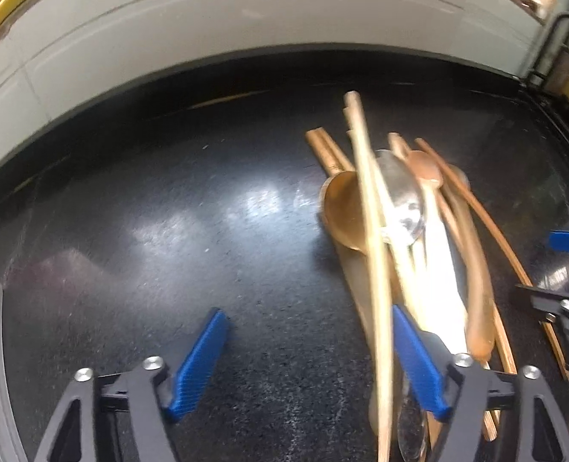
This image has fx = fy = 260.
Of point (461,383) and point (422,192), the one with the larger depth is point (422,192).
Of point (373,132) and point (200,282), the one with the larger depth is point (373,132).
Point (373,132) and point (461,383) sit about 19cm from each other.
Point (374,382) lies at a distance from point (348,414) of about 2cm.
